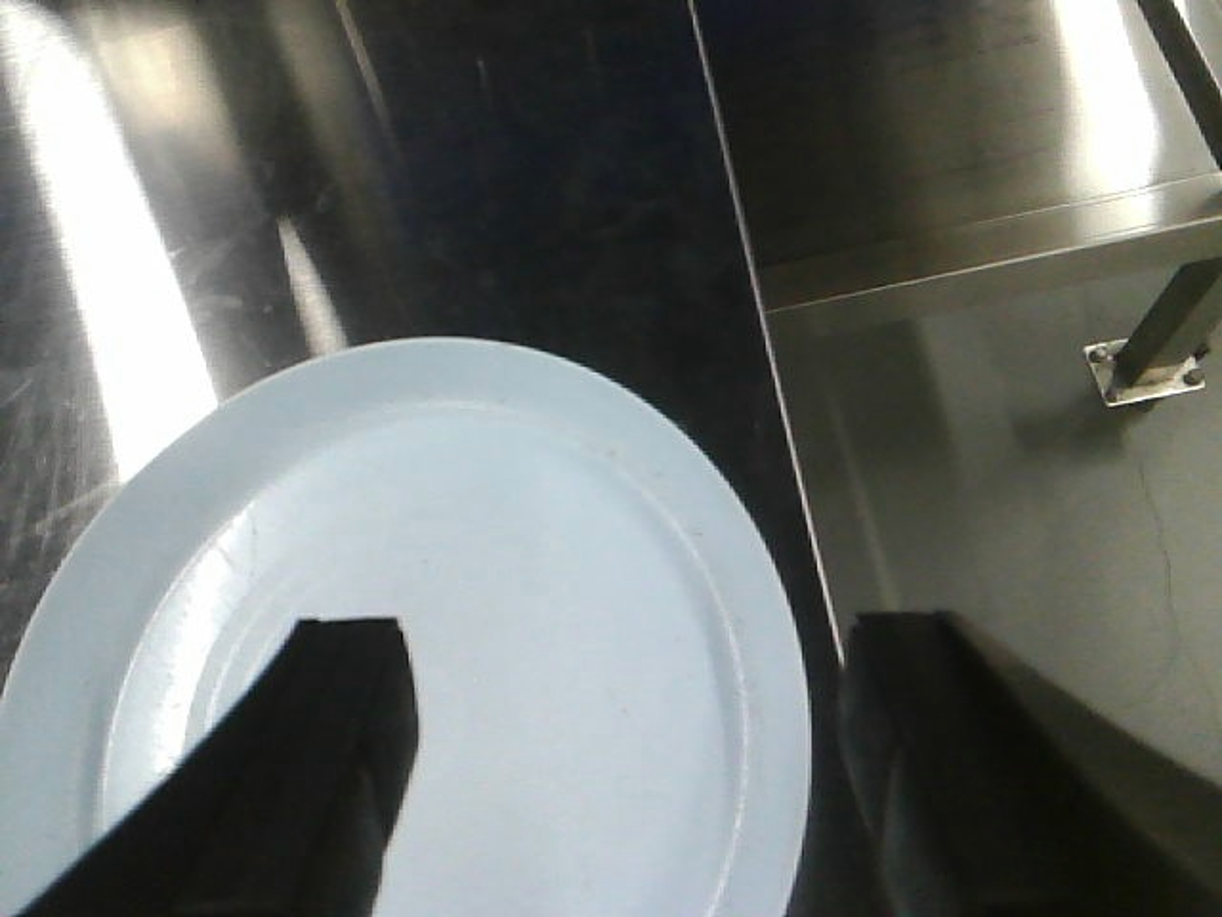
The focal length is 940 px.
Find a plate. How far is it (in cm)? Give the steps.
Location: (575, 574)
Edge pixels: (31, 627), (793, 627)
Size in the image = 793 - 31 = 762 px
Physical size ≈ 18.5 cm
Distance from the camera = focal length × physical size / size in the image = 940 × 18.5 / 762 = 22.8 cm
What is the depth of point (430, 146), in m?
0.306
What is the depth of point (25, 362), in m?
0.297
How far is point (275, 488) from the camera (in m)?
0.255
